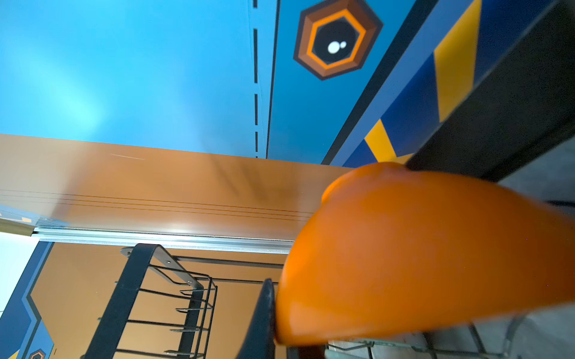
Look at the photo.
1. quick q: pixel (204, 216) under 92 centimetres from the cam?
yes
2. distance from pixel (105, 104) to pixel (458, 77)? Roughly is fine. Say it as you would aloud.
twenty-six centimetres
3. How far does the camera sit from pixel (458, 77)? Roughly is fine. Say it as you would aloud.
thirteen centimetres
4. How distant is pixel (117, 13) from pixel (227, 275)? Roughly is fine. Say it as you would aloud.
seventy-eight centimetres
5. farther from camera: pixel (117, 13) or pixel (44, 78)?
pixel (44, 78)
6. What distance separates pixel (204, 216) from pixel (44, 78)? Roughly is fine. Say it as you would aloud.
thirty-nine centimetres
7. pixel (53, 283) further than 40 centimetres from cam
yes
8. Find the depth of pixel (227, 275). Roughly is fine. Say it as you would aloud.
seventy-five centimetres
